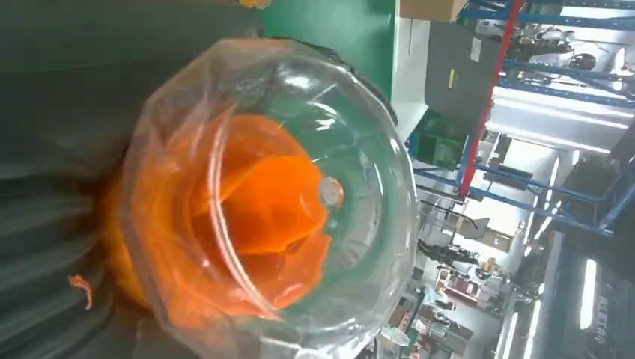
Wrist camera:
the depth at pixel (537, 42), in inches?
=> 111.9 inches
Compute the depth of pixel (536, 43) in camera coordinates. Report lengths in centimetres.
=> 284.1 centimetres
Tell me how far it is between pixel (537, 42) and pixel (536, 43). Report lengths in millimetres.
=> 10 millimetres
